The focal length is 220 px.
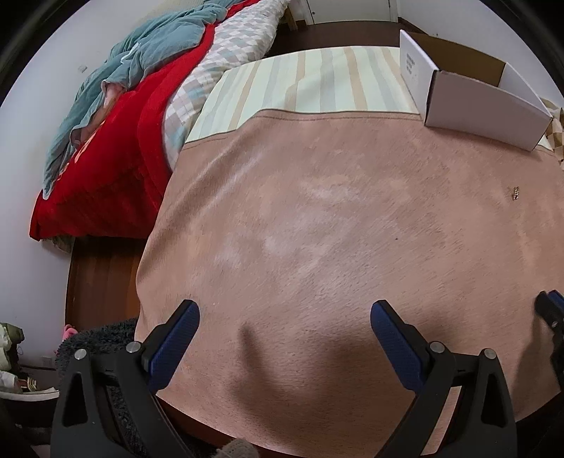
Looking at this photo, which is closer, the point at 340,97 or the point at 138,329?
the point at 138,329

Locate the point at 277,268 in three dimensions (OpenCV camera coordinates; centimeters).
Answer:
(-0.5, 2.2, 16.1)

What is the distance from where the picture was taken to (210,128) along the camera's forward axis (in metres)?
0.248

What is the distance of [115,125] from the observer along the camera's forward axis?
27.2 centimetres

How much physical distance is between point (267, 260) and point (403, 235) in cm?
10.5

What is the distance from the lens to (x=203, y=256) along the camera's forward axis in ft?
0.597

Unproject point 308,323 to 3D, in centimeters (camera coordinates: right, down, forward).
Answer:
(1.7, 5.9, 14.1)

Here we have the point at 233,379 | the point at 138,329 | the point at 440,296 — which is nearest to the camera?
the point at 440,296

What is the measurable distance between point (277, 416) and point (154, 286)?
16.6 cm

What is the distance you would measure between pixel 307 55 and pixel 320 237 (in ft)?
1.051

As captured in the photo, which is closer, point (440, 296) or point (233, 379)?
point (440, 296)

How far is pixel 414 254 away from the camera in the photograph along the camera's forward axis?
0.135 m

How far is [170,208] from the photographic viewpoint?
205 millimetres

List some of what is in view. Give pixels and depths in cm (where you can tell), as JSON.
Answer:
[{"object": "table", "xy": [317, 218], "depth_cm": 16.5}, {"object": "white box", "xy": [483, 102]}]

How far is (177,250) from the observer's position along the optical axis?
7.56 inches

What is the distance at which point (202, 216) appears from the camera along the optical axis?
19.6 centimetres

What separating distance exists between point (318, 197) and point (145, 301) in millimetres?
199

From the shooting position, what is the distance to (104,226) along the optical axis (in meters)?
0.476
